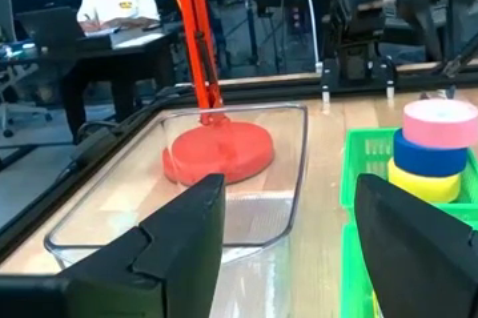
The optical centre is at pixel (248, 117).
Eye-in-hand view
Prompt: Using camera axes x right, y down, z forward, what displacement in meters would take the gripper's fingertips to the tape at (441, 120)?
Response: (0.153, -0.017, 0.254)

